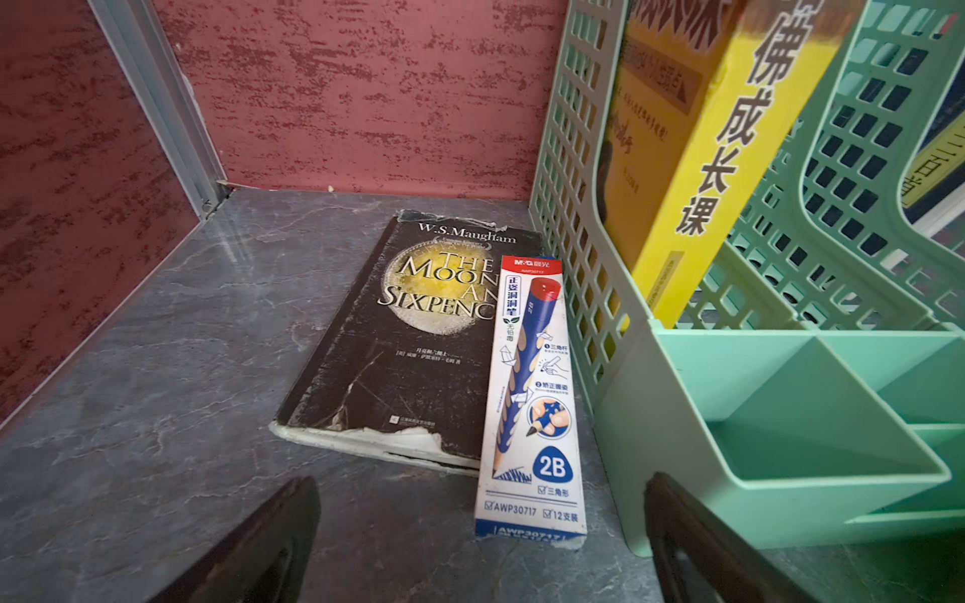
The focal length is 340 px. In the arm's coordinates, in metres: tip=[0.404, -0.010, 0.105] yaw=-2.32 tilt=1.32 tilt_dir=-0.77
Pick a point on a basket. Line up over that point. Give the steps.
Basket: at (826, 403)
Going straight down, the gripper lands at: (462, 577)
Offset right in the image ≈ 0.160 m
Offset up in the image ≈ 0.047 m
Image right, in the arm's axes = (cos(yaw), sin(yaw)) = (cos(-2.32), sin(-2.32)) = (-0.681, -0.732)
Image up, in the arm's axes = (-sin(yaw), cos(yaw)) = (0.732, -0.681)
Move = offset right × image right + offset up × image up = 0.160 × (-0.681, -0.732) + 0.047 × (0.732, -0.681) = (-0.075, -0.149) m
New position = tip + move = (0.404, -0.010) + (-0.075, -0.149) = (0.329, -0.159) m
Length of the move = √((-0.075)² + (-0.149)²) = 0.167 m
Lined up before moving (within 0.02 m)? 0.167 ≥ 0.02, so no
